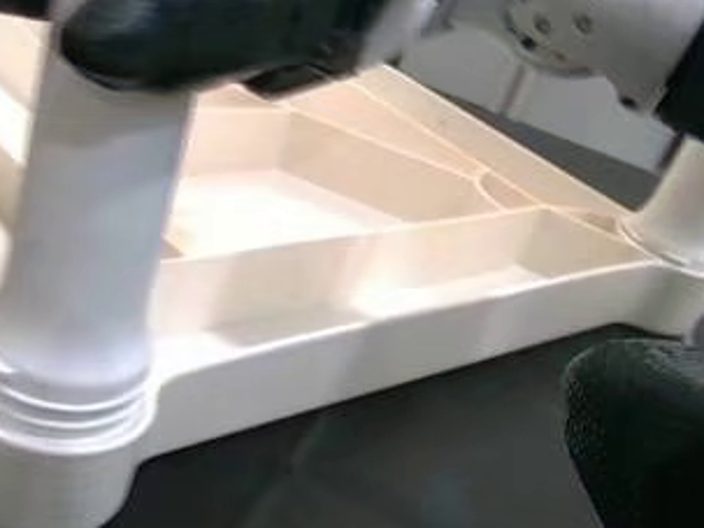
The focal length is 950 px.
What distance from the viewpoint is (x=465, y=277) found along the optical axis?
46.3cm

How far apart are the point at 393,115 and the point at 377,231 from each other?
17.5cm

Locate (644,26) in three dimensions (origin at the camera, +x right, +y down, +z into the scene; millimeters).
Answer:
(82, -68, 288)

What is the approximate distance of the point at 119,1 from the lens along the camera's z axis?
0.180 meters

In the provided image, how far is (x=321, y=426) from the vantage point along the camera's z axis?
1.126ft

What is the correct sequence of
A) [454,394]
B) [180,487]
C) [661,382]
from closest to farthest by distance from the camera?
[661,382] → [180,487] → [454,394]

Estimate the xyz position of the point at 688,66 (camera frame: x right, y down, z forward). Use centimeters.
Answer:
(9.4, -5.6, 28.8)

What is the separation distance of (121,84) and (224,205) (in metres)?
0.262

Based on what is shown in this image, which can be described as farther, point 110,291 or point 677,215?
point 677,215

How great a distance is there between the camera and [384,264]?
1.330 ft

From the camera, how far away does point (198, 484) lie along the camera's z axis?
0.294 m

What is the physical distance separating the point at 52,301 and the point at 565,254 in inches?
12.38

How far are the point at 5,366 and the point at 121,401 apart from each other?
0.033 metres

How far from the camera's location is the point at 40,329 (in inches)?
9.08

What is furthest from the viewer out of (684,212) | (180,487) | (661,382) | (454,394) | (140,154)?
(684,212)

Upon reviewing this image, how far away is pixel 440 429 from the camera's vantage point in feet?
1.212

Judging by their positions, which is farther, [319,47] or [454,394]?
[454,394]

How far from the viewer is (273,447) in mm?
322

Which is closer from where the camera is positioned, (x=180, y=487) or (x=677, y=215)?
(x=180, y=487)

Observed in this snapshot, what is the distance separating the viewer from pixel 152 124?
0.690 ft

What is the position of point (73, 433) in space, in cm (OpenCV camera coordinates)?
(-7.3, 4.5, 24.0)

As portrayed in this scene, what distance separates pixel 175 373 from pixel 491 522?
12.7cm

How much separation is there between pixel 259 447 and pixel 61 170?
141mm
